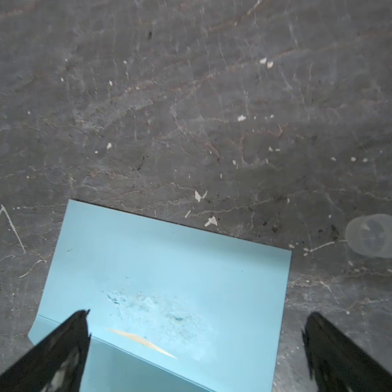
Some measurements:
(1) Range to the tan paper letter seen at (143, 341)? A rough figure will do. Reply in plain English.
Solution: Estimated at 19 centimetres.
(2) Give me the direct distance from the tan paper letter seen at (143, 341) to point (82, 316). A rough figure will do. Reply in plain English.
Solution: Around 12 centimetres.
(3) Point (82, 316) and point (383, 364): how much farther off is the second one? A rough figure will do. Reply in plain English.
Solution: 5 centimetres farther.
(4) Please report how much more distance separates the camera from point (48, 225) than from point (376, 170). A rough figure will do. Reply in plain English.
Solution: By about 8 centimetres.
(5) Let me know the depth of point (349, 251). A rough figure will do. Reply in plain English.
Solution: The depth is 16 centimetres.
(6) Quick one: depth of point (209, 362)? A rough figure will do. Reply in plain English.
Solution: 17 centimetres or so.
